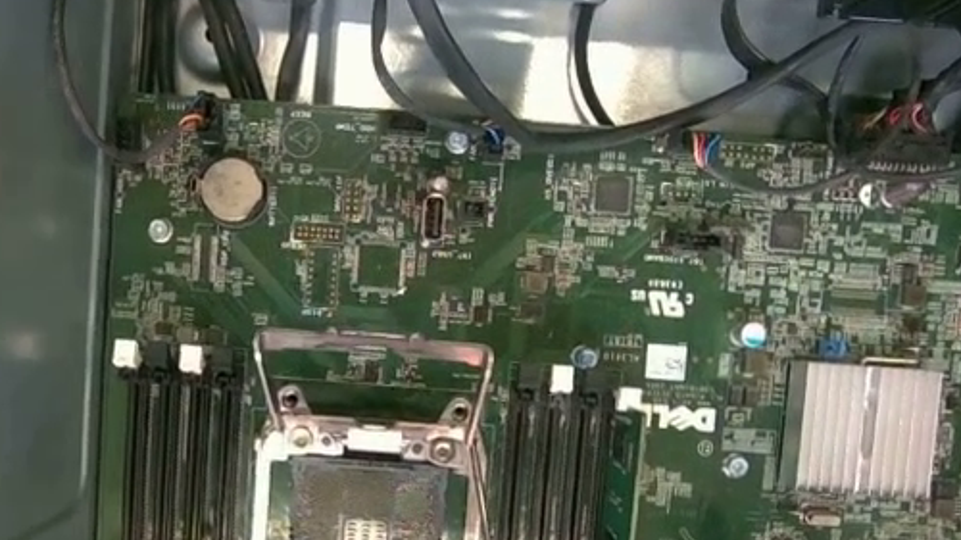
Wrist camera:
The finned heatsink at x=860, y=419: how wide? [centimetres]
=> 4.7 centimetres
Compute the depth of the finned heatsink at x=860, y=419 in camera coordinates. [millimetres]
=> 243 millimetres
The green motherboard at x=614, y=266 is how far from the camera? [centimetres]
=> 25.1 centimetres
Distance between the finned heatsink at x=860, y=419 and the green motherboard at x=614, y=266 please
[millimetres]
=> 93 millimetres
